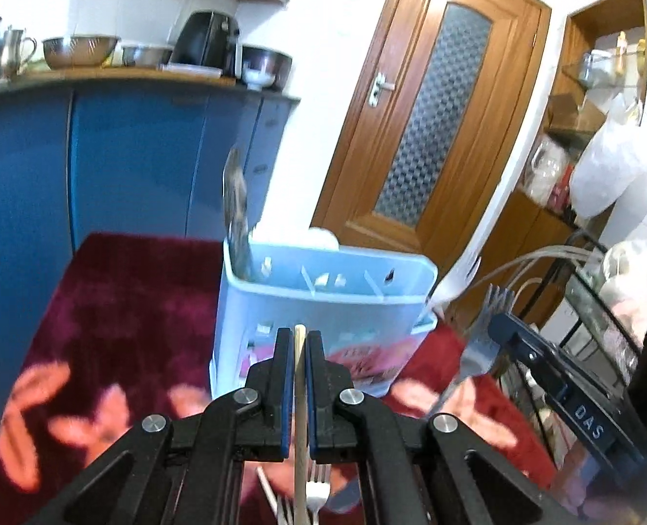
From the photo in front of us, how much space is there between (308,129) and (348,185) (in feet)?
1.238

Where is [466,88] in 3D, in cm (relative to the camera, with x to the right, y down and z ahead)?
(74.1, -87.8, 120.6)

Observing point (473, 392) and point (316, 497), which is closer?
point (316, 497)

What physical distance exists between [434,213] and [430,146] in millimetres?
364

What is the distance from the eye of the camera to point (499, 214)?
1.322 metres

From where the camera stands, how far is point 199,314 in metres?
0.317

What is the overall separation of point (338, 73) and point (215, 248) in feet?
4.313

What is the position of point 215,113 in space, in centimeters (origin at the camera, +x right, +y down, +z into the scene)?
(-33.3, -47.1, 81.0)

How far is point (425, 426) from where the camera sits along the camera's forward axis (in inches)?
2.74

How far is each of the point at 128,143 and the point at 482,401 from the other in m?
0.809

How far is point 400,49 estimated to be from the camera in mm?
1186

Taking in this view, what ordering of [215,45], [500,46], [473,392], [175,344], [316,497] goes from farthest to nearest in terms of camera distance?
[500,46]
[215,45]
[473,392]
[175,344]
[316,497]

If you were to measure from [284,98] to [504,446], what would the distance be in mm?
1448

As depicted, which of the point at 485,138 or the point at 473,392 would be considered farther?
the point at 485,138

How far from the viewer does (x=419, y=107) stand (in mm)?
1311

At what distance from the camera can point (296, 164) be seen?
158.3 centimetres

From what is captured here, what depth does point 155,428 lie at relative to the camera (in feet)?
0.196

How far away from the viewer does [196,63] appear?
856 mm

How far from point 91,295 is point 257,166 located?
1184 mm

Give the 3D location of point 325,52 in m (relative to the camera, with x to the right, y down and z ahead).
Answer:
(0.027, -1.086, 1.270)

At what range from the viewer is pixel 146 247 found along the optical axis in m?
0.384

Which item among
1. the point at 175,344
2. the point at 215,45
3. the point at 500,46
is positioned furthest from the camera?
the point at 500,46

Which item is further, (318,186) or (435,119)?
(318,186)
